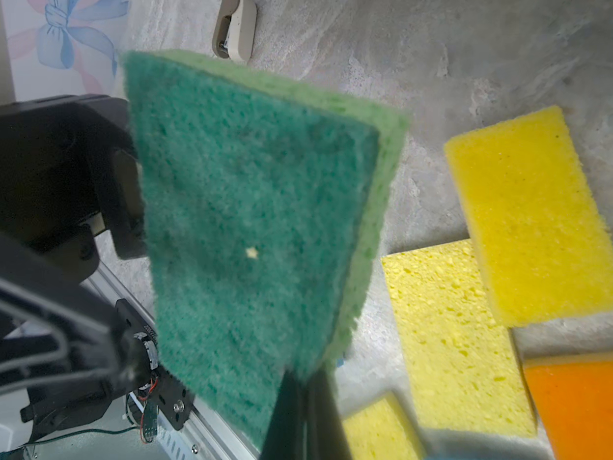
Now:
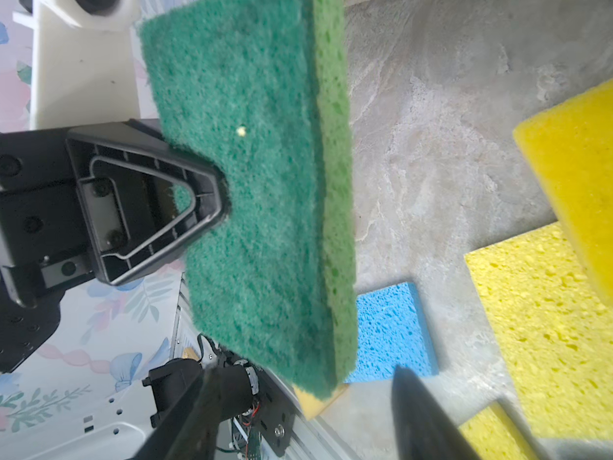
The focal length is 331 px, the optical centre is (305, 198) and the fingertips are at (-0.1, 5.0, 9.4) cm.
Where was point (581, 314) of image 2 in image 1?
[475, 326]
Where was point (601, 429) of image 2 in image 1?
[475, 423]
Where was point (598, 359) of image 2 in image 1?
[482, 365]
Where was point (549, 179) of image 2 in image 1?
[470, 200]
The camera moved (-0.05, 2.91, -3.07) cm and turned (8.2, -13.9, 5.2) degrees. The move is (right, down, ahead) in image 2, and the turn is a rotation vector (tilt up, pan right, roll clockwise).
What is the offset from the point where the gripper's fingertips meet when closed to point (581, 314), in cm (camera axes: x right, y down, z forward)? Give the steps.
Match in image 1: (475, 326)
Lens distortion: small
Without the rotation = (475, 326) rotated by (-8.2, 13.9, -5.2) degrees = (631, 391)
Disparity in y = 391 - 314 = 77 px
Pixels from centre = 391 - 198 = 193 px
Depth = (focal length × move down - pixels from centre × move ahead) / disparity = (331 × 2.91 - 193 × (-3.07)) / 77 = (963.21 - (-592.51)) / 77 = 1555.72 / 77 = 20.2 cm
Right of the camera ≈ 17.0 cm
Down from the camera ≈ 6.7 cm
From the fingertips = (right, down, depth) - fingertips = (17.0, 6.7, 20.2) - (-0.1, 5.0, 9.4) = (17.1, 1.7, 10.8) cm
Between the fingers? no
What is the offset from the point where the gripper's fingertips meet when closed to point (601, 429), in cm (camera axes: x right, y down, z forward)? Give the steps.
Match in image 1: (475, 423)
Lens distortion: small
Without the rotation = (475, 423) rotated by (-8.2, 13.9, -5.2) degrees = (660, 532)
Disparity in y = 532 - 429 = 103 px
Pixels from centre = 532 - 198 = 334 px
Depth = (focal length × move down - pixels from centre × move ahead) / disparity = (331 × 2.91 - 334 × (-3.07)) / 103 = (963.21 - (-1025.38)) / 103 = 1988.59 / 103 = 19.3 cm
Right of the camera ≈ 17.4 cm
Down from the camera ≈ 12.7 cm
From the fingertips = (right, down, depth) - fingertips = (17.4, 12.7, 19.3) - (-0.1, 5.0, 9.4) = (17.5, 7.7, 9.9) cm
Between the fingers? no
